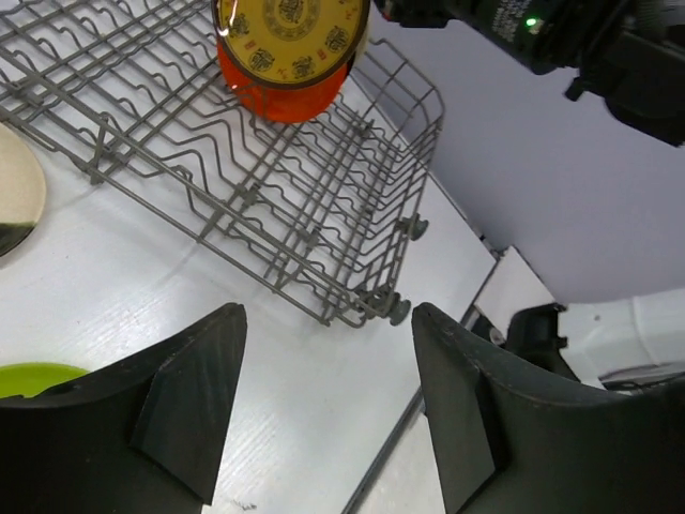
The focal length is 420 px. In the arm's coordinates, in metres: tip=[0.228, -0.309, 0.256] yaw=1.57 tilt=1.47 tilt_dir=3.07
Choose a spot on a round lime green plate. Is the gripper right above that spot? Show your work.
Round lime green plate: pixel (29, 379)
Where the gripper would land: (166, 424)
Offset right in the picture ≈ -0.096 m
Offset up in the picture ≈ 0.017 m
Picture right, in the arm's axes = (cos(yaw), sin(yaw)) = (cos(1.57), sin(1.57)) = (0.001, 1.000)
Picture up, in the arm's axes = (-sin(yaw), cos(yaw)) = (-1.000, 0.001)
Move = offset right × picture right + offset up × picture up = -0.096 × (0.001, 1.000) + 0.017 × (-1.000, 0.001) = (-0.017, -0.096) m
Goal = tip + move = (0.228, -0.309) + (-0.017, -0.096) = (0.211, -0.405) m
Distance to move = √((-0.017)² + (-0.096)²) = 0.097 m
Lined up (within 0.02 m)? 0.097 ≥ 0.02, so no
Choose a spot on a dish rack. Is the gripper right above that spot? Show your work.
Dish rack: pixel (112, 82)
Where the gripper would land: (166, 424)
Offset right in the picture ≈ -0.123 m
Offset up in the picture ≈ 0.312 m
Picture right, in the arm's axes = (cos(yaw), sin(yaw)) = (cos(1.57), sin(1.57)) = (0.001, 1.000)
Picture up, in the arm's axes = (-sin(yaw), cos(yaw)) = (-1.000, 0.001)
Move = offset right × picture right + offset up × picture up = -0.123 × (0.001, 1.000) + 0.312 × (-1.000, 0.001) = (-0.312, -0.123) m
Goal = tip + move = (0.228, -0.309) + (-0.312, -0.123) = (-0.084, -0.432) m
Distance to move = √((-0.312)² + (-0.123)²) = 0.335 m
Lined up (within 0.02 m)? 0.335 ≥ 0.02, so no
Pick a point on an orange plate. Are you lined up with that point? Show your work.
Orange plate: pixel (295, 106)
Where the gripper would land: (166, 424)
Offset right in the picture ≈ 0.058 m
Offset up in the picture ≈ 0.351 m
Picture right, in the arm's axes = (cos(yaw), sin(yaw)) = (cos(1.57), sin(1.57)) = (0.001, 1.000)
Picture up, in the arm's axes = (-sin(yaw), cos(yaw)) = (-1.000, 0.001)
Move = offset right × picture right + offset up × picture up = 0.058 × (0.001, 1.000) + 0.351 × (-1.000, 0.001) = (-0.351, 0.058) m
Goal = tip + move = (0.228, -0.309) + (-0.351, 0.058) = (-0.123, -0.251) m
Distance to move = √((-0.351)² + 0.058²) = 0.356 m
Lined up (within 0.02 m)? 0.356 ≥ 0.02, so no
